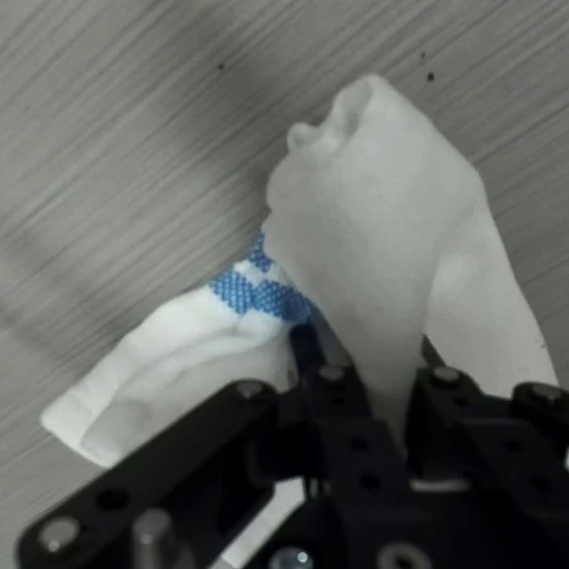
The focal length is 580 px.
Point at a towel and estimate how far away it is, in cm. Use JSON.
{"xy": [376, 255], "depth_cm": 14.1}
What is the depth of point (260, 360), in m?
0.176
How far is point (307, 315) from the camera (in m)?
0.169
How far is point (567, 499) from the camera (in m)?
0.086
